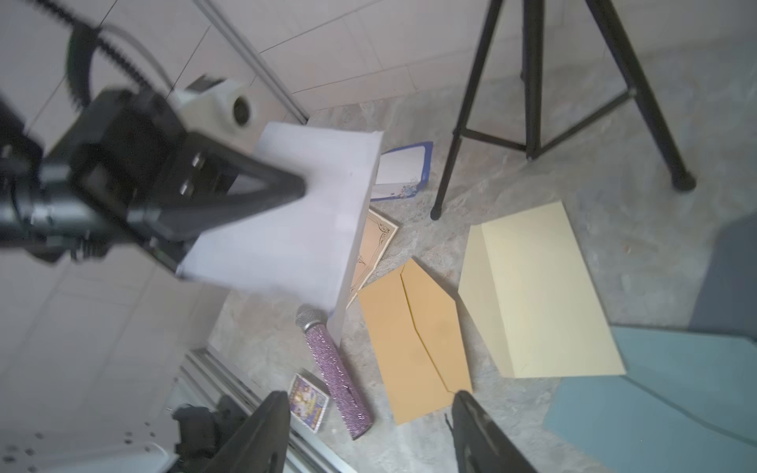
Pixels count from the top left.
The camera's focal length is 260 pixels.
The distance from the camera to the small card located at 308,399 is 478 mm.
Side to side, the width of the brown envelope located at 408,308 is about 149 mm.
